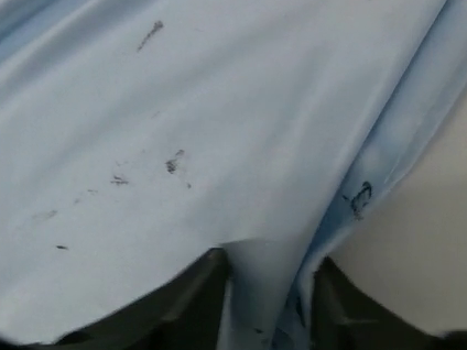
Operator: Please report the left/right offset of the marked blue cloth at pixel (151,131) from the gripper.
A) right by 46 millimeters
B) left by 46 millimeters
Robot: B) left by 46 millimeters
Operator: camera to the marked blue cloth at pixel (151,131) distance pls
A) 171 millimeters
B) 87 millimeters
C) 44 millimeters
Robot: A) 171 millimeters
